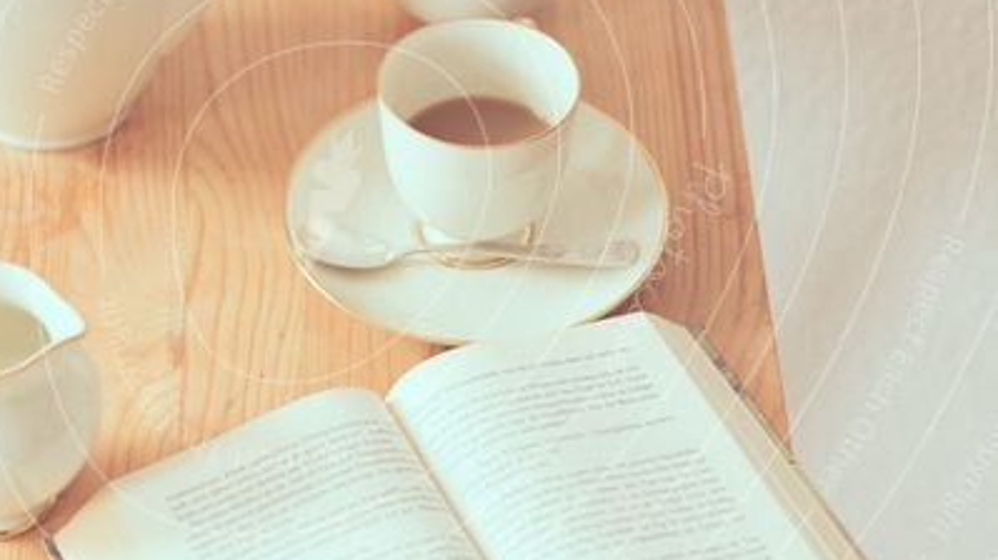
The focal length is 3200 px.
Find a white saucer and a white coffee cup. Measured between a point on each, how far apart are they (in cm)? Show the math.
White saucer: pixel (481, 291), depth ≈ 123.2 cm
White coffee cup: pixel (488, 166), depth ≈ 119.2 cm
Difference across the image ≈ 4.7 cm
Depth difference = 123.2 − 119.2 = 4.0 cm
Distance = √(difference across the image² + depth difference²) = √(4.7² + 4.0²) = 6.2 cm
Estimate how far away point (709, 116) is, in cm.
130.7
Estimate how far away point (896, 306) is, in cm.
160.9
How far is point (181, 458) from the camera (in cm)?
117.2
